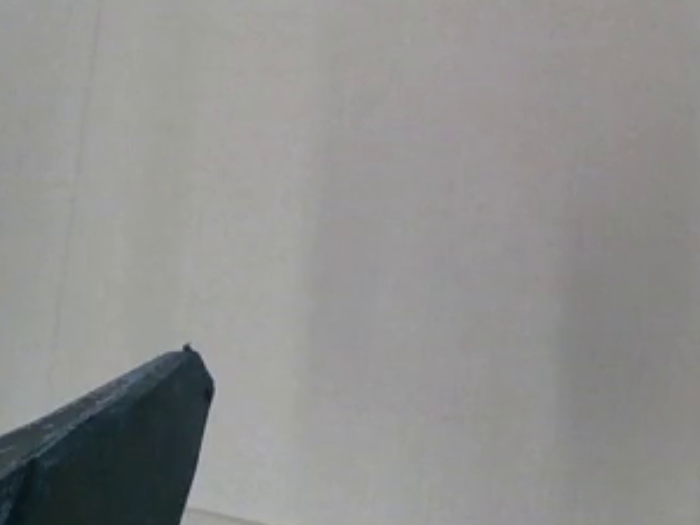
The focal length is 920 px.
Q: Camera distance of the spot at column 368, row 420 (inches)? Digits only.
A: 11.7
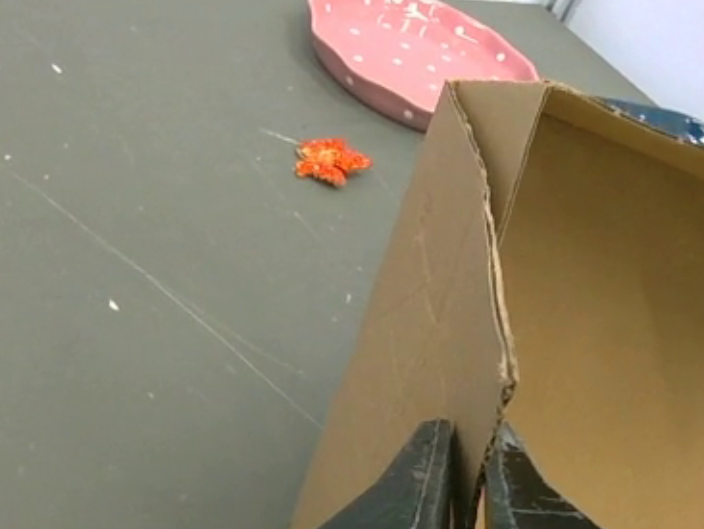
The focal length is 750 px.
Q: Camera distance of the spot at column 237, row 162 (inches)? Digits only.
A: 17.9
